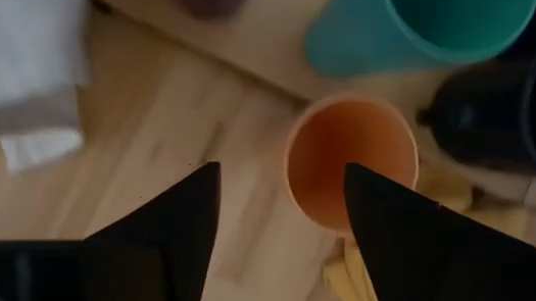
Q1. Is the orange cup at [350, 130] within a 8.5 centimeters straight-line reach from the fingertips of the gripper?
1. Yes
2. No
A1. 2.

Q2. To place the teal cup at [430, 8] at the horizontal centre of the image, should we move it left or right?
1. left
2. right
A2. 1.

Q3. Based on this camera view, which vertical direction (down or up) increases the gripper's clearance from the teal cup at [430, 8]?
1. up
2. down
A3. 2.

